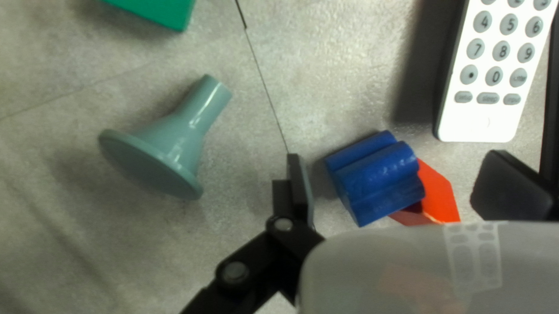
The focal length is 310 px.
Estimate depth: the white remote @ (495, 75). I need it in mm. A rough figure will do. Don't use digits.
One hundred fifty-five millimetres

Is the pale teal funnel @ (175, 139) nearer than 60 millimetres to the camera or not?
No

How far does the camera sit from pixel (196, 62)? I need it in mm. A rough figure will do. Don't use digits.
One hundred fifty-two millimetres

